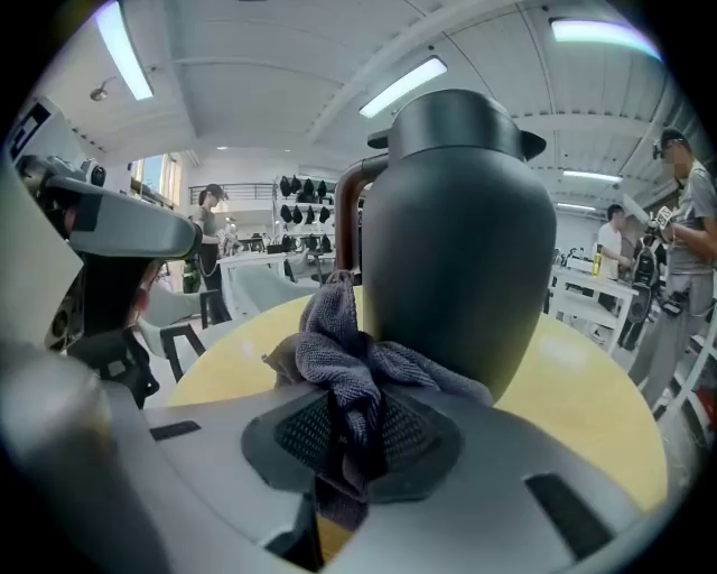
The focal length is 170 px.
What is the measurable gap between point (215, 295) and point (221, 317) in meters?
0.15

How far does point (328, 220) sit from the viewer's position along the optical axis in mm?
2664

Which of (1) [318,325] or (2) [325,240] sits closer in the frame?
(1) [318,325]

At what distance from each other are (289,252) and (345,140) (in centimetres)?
243.8

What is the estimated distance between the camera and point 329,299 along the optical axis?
0.10 metres

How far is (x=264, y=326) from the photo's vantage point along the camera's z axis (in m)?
0.26

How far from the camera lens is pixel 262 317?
0.28 meters

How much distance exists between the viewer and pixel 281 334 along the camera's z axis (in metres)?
0.24

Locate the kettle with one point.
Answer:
[459, 235]

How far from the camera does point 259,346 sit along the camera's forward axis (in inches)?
8.31

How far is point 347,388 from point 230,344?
0.22 m

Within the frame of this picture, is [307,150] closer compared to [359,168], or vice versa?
[359,168]

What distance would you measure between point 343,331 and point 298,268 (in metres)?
1.85

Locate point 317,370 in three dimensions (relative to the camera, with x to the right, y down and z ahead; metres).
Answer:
(-0.022, 0.042, 0.082)

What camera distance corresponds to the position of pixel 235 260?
1.24 metres

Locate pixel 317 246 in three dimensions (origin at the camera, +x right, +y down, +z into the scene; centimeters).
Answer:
(-66.8, -71.0, 265.6)

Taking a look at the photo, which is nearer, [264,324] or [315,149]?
[264,324]

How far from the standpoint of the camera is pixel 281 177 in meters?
2.04

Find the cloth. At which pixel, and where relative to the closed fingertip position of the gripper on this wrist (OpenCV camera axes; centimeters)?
(350, 364), offset (0.2, -1.4, -2.2)
